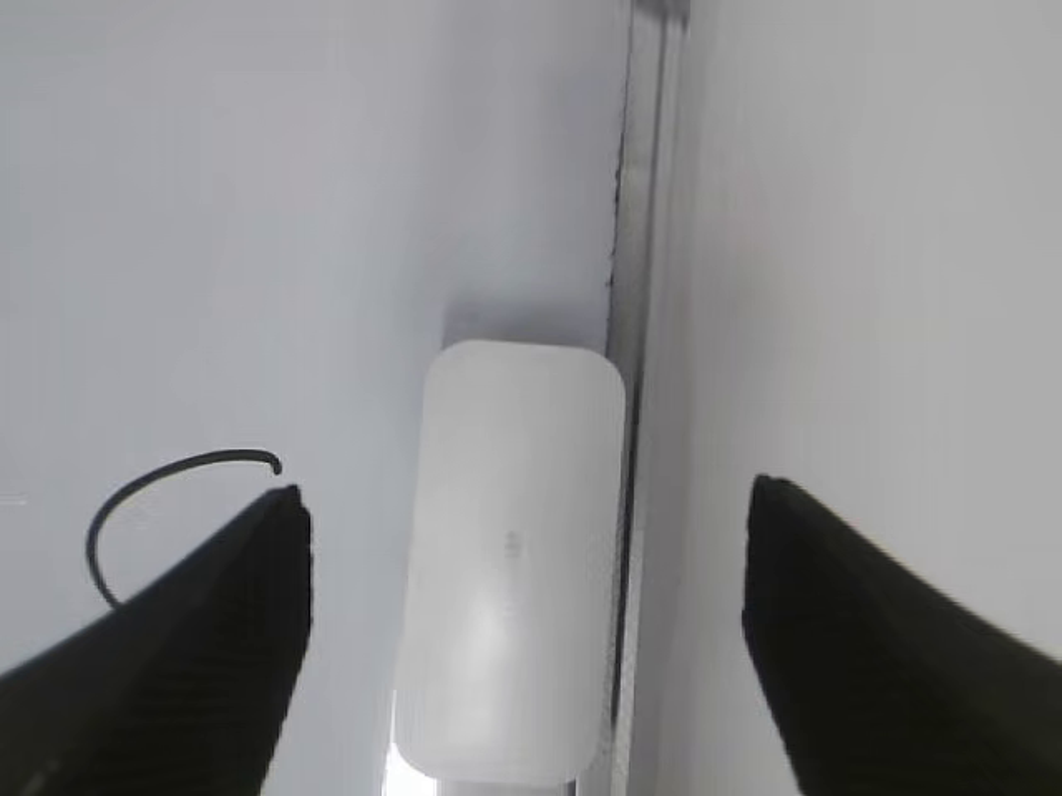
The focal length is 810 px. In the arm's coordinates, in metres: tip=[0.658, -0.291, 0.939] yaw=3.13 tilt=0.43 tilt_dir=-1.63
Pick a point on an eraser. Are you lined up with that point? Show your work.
Eraser: pixel (526, 491)
Spot straight below the gripper: (510, 448)
Offset right in the picture ~ 0.005 m
Offset up in the picture ~ -0.014 m
Picture right, in the arm's axes = (cos(yaw), sin(yaw)) = (cos(3.13), sin(3.13)) = (-1.000, 0.012)
Picture up, in the arm's axes = (-sin(yaw), cos(yaw)) = (-0.012, -1.000)
Move = offset right * picture right + offset up * picture up = 0.005 * (-1.000, 0.012) + (-0.014) * (-0.012, -1.000) = (-0.005, 0.014) m
New position = tip + move = (0.658, -0.291) + (-0.005, 0.014) = (0.653, -0.277) m
Length of the move = sqrt((-0.005)**2 + 0.014**2) = 0.015 m
Lined up (within 0.02 m)? 0.015 < 0.02, so yes
